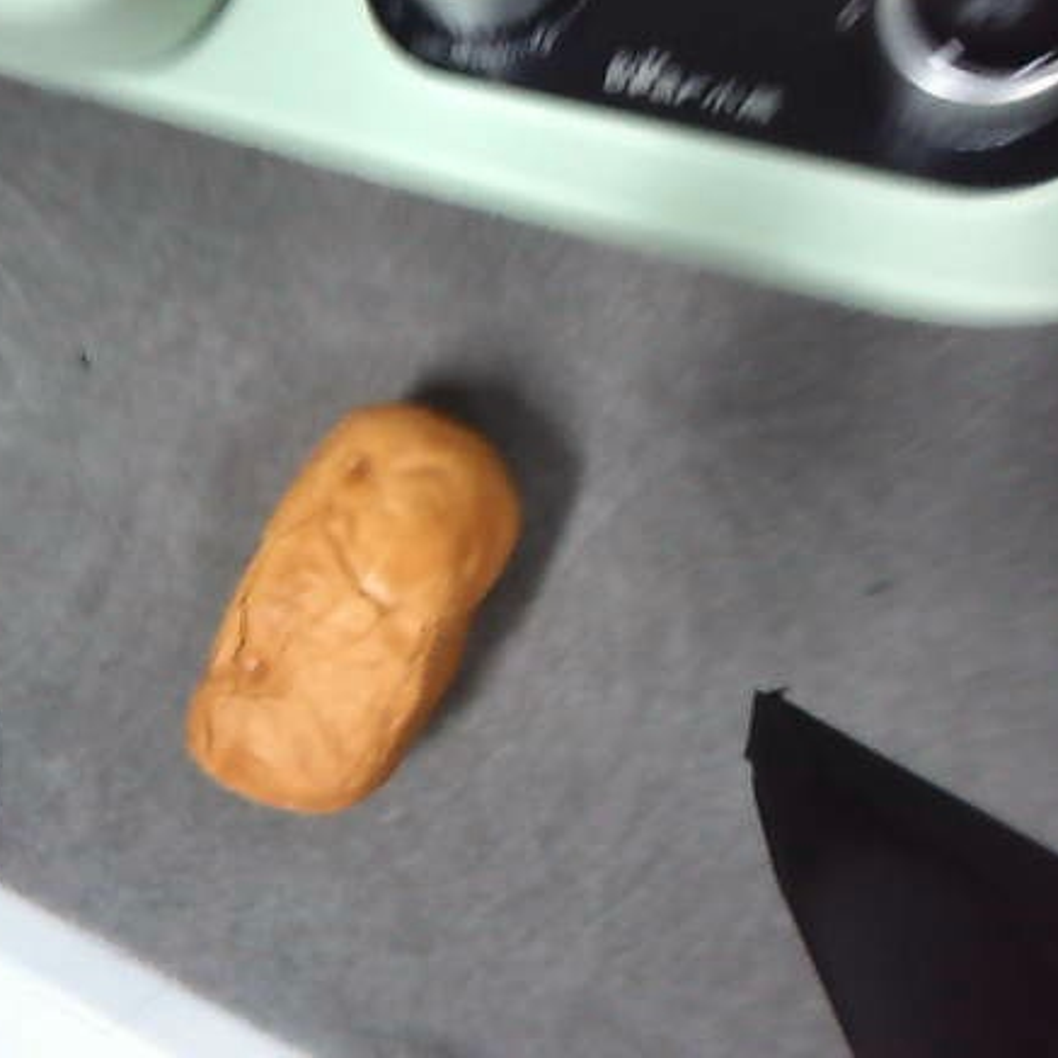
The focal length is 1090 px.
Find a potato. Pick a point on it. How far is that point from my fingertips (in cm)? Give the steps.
Where the fingertips would meet: at (379, 735), depth ≈ 12.3 cm
Potato: at (357, 604), depth ≈ 21.5 cm
Ahead = object depth - fingertip depth = 21.5 - 12.3 = 9.2 cm
Right of the fingertips ≈ -0.4 cm
Down from the fingertips ≈ -0.4 cm
Total distance = √(ahead² + right² + down²) = √(9.2² + (-0.4)² + (-0.4)²) = 9.2 cm
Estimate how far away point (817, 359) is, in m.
0.232
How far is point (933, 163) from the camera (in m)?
0.175
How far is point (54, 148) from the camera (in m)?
0.297
